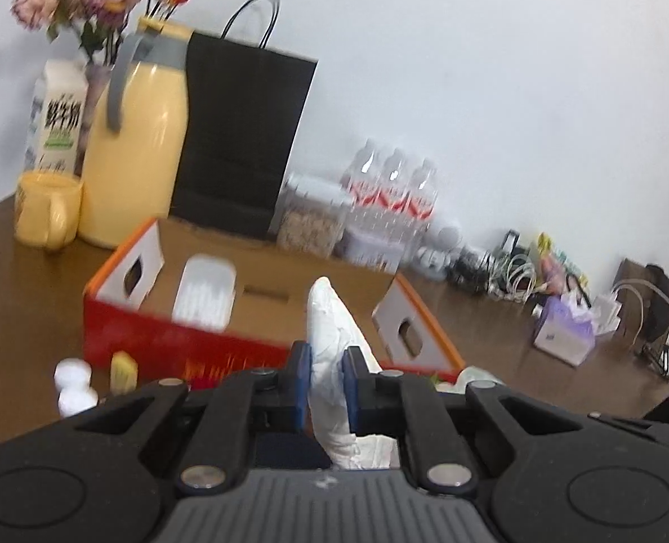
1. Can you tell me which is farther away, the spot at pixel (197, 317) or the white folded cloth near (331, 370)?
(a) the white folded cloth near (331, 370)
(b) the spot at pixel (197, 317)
b
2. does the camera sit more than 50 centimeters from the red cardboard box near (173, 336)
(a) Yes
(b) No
b
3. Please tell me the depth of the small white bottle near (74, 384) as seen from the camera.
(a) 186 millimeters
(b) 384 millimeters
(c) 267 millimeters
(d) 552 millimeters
c
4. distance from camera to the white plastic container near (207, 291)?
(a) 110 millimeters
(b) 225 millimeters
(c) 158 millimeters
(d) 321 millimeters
d
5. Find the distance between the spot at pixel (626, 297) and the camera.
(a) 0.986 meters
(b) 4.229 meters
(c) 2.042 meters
a
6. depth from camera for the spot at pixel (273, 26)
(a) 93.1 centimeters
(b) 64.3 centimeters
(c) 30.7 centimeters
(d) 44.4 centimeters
b
